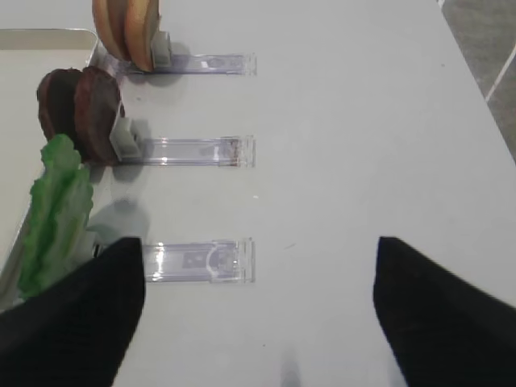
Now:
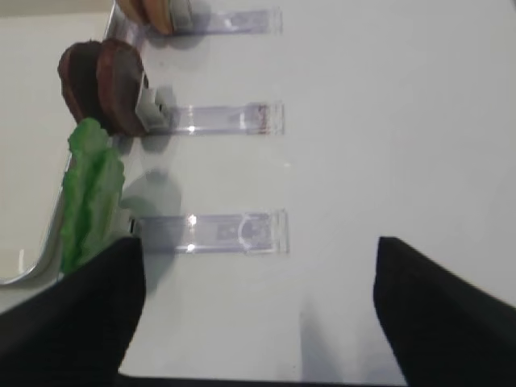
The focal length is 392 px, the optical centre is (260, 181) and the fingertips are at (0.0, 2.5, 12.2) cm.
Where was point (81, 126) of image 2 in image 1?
[55, 140]
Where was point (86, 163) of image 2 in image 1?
[56, 176]
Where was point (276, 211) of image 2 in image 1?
[244, 240]
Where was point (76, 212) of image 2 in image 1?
[42, 221]
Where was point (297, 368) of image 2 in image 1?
out of view
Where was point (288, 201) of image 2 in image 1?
[255, 230]
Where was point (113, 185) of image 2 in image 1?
[80, 205]
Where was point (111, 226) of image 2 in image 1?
[75, 248]
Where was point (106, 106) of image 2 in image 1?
[81, 129]
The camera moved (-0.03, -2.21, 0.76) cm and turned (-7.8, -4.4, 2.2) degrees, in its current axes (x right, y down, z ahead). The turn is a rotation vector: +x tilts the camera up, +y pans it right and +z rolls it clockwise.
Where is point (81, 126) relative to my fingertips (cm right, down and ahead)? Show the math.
Match in image 1: (55, 140)
Lens distortion: small
With the camera's turn undone = (55, 140) rotated by (7.8, 4.4, -2.2) degrees = (86, 95)
Disparity in y = 95 - 126 = -31 px
Pixels from centre = 95 - 181 = -86 px
Depth = (focal length × move down - pixels from centre × move ahead) / disparity = (392 × (-2.21) - (-86) × 0.76) / (-31) = (-866.32 - (-65.36)) / (-31) = -800.96 / (-31) = 25.8 cm
Right of the camera ≈ -11.6 cm
Down from the camera ≈ -3.5 cm
From the fingertips = (right, down, depth) - fingertips = (-11.6, -3.5, 25.8) - (0.0, 2.5, 12.2) = (-11.6, -6.0, 13.6) cm
Between the fingers? no
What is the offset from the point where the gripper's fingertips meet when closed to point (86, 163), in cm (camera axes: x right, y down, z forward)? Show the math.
Match in image 1: (56, 176)
Lens distortion: small
With the camera's turn undone = (56, 176) rotated by (7.8, 4.4, -2.2) degrees = (90, 130)
Disparity in y = 130 - 163 = -33 px
Pixels from centre = 130 - 181 = -51 px
Depth = (focal length × move down - pixels from centre × move ahead) / disparity = (392 × (-2.21) - (-51) × 0.76) / (-33) = (-866.32 - (-38.76)) / (-33) = -827.56 / (-33) = 25.1 cm
Right of the camera ≈ -11.0 cm
Down from the camera ≈ -1.1 cm
From the fingertips = (right, down, depth) - fingertips = (-11.0, -1.1, 25.1) - (0.0, 2.5, 12.2) = (-11.0, -3.6, 12.9) cm
Between the fingers? no
